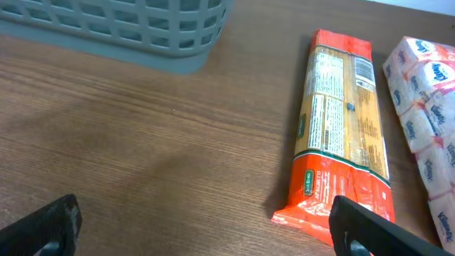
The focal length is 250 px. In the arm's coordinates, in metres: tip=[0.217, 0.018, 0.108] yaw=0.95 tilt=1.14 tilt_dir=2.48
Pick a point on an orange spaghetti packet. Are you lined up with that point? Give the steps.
Orange spaghetti packet: pixel (340, 166)
Going straight down, the gripper lands: below the picture
Error right in the picture ≈ 0.124 m
Error up in the picture ≈ 0.073 m
Picture right, in the arm's axes = (cos(yaw), sin(yaw)) = (cos(0.95), sin(0.95)) = (0.582, 0.813)
Picture up, in the arm's axes = (-sin(yaw), cos(yaw)) = (-0.813, 0.582)
Move = error right × picture right + error up × picture up = 0.124 × (0.582, 0.813) + 0.073 × (-0.813, 0.582) = (0.013, 0.143) m
Goal = tip + move = (0.217, 0.018) + (0.013, 0.143) = (0.230, 0.161) m
Length of the move = √(0.013² + 0.143²) = 0.144 m
Lined up (within 0.02 m)? 0.144 ≥ 0.02, so no
